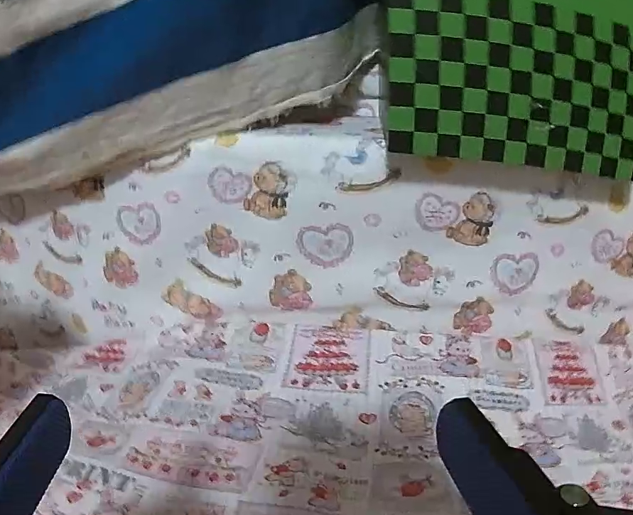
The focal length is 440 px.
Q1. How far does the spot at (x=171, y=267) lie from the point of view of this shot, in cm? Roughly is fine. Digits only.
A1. 31

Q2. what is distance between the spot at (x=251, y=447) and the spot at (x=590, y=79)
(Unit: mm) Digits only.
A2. 276

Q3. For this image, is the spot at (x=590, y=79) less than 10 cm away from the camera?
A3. nope

